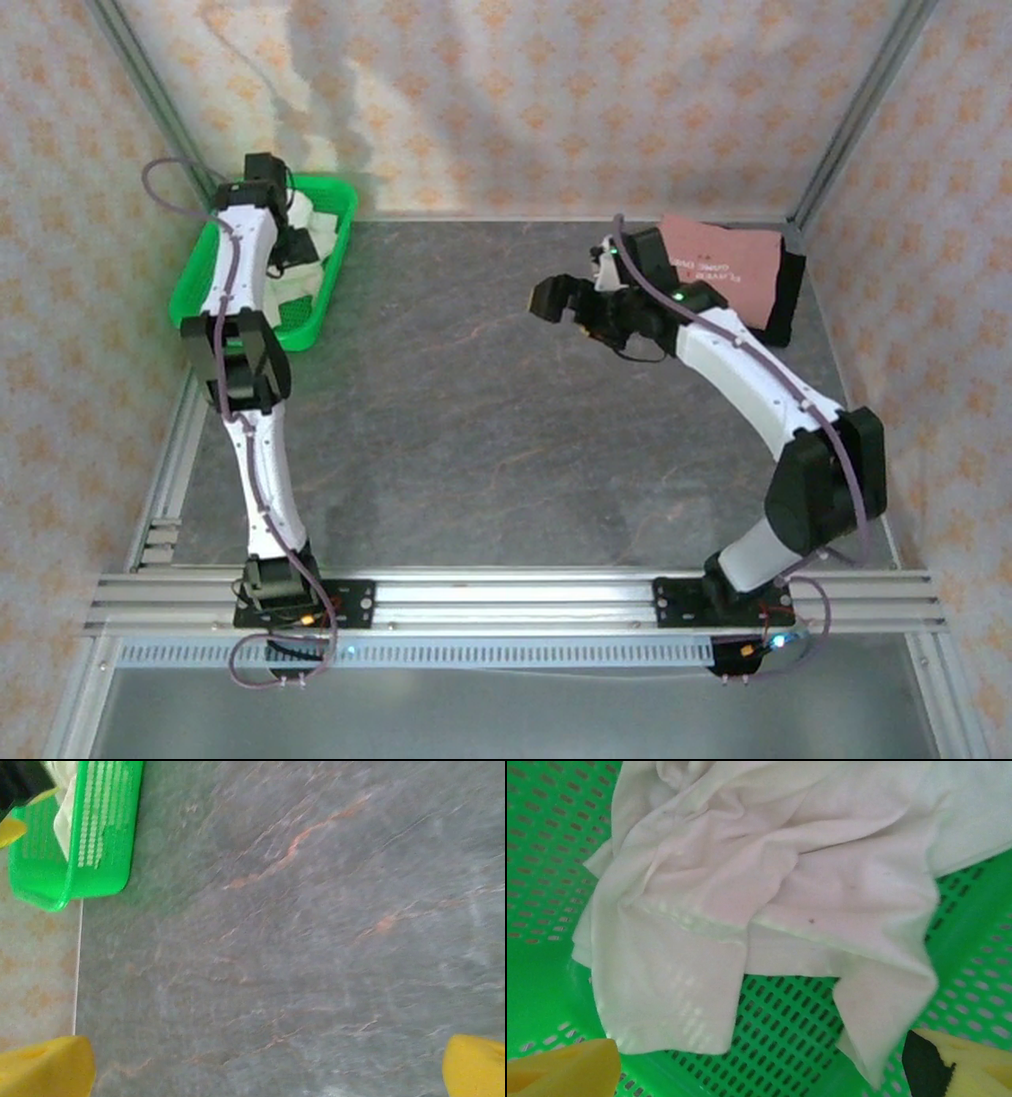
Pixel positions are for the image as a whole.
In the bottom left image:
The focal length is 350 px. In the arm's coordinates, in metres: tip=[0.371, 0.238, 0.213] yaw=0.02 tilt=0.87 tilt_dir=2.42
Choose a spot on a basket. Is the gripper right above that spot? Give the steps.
Basket: pixel (101, 814)
Going straight down, the gripper lands at: (452, 990)
Offset right in the image ≈ -0.383 m
Offset up in the image ≈ 0.202 m
Image right, in the arm's axes = (cos(yaw), sin(yaw)) = (cos(0.02), sin(0.02)) = (1.000, 0.020)
Image up, in the arm's axes = (-sin(yaw), cos(yaw)) = (-0.020, 1.000)
Move = offset right × image right + offset up × image up = -0.383 × (1.000, 0.020) + 0.202 × (-0.020, 1.000) = (-0.387, 0.194) m
Goal = tip + move = (0.371, 0.238) + (-0.387, 0.194) = (-0.016, 0.432) m
Length of the move = √((-0.387)² + 0.194²) = 0.433 m
Lined up (within 0.02 m)? 0.433 ≥ 0.02, so no
